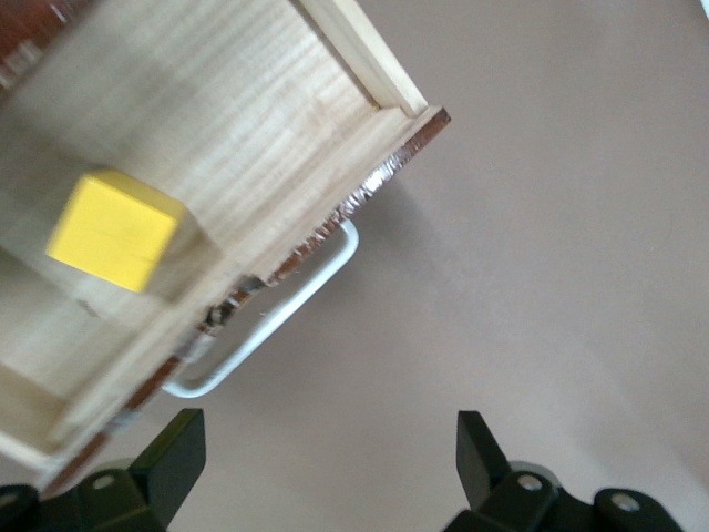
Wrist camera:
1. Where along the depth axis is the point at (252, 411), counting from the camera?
I'd estimate 46 centimetres.
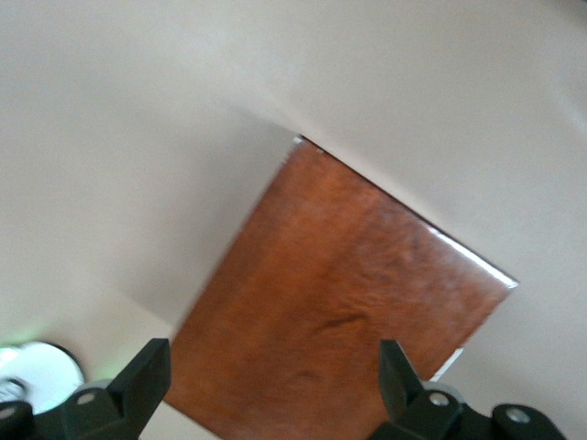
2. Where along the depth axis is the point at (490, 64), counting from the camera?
I'd estimate 50 centimetres.
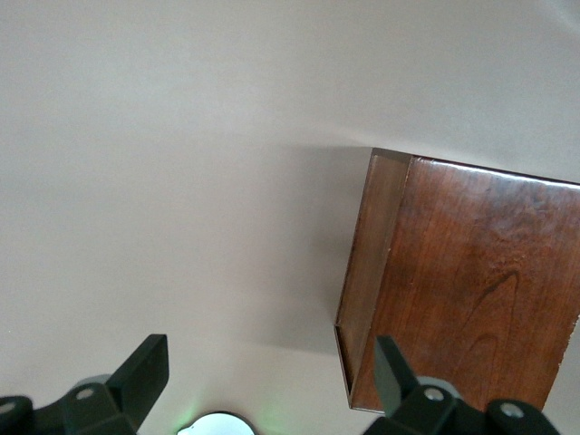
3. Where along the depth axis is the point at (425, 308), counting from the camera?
I'd estimate 44 centimetres.
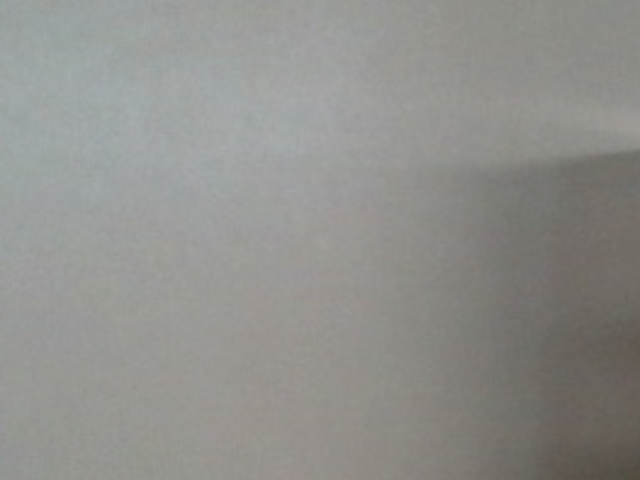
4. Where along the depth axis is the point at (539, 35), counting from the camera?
I'd estimate 59 centimetres.
